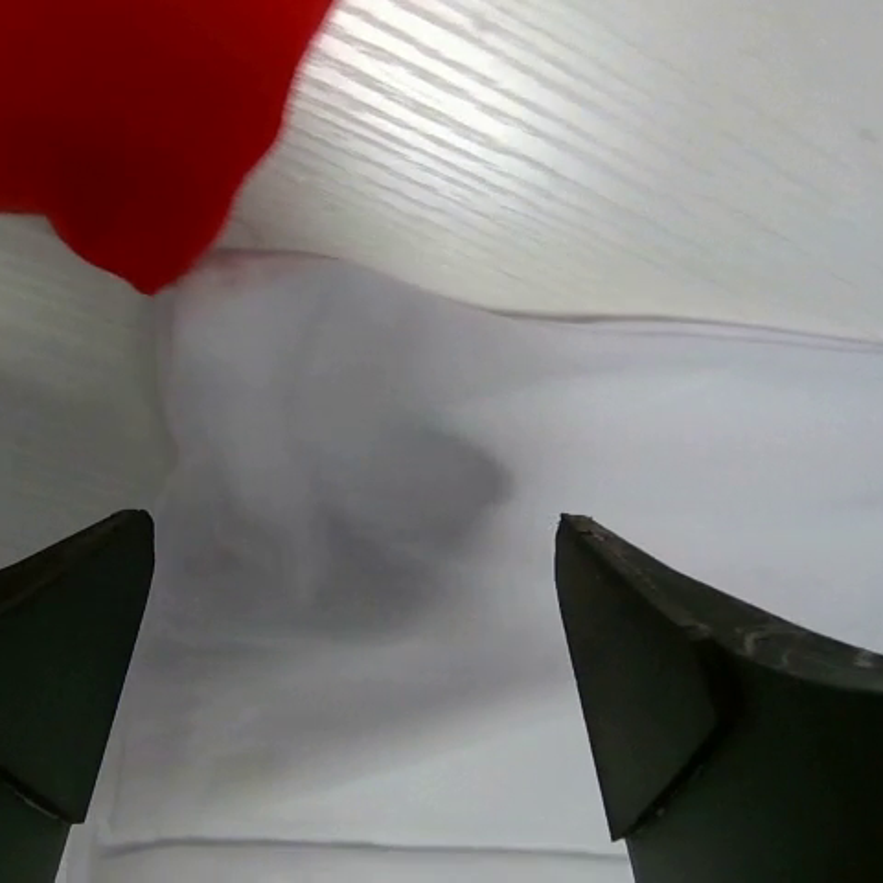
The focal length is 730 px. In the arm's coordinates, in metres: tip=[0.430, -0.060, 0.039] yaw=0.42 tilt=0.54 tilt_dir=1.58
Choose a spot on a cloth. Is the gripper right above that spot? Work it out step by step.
Cloth: at (350, 703)
Spot straight below the gripper: (331, 484)
Gap right in the picture ≈ 0.004 m
Gap up in the picture ≈ -0.069 m
Picture right, in the arm's axes = (cos(yaw), sin(yaw)) = (cos(0.42), sin(0.42)) = (0.913, 0.408)
Picture up, in the arm's axes = (-sin(yaw), cos(yaw)) = (-0.408, 0.913)
Move = gap right × picture right + gap up × picture up = 0.004 × (0.913, 0.408) + (-0.069) × (-0.408, 0.913) = (0.032, -0.061) m
Goal = tip + move = (0.430, -0.060) + (0.032, -0.061) = (0.462, -0.121) m
Length of the move = √(0.032² + (-0.061)²) = 0.069 m
Lined up (within 0.02 m)? 0.069 ≥ 0.02, so no
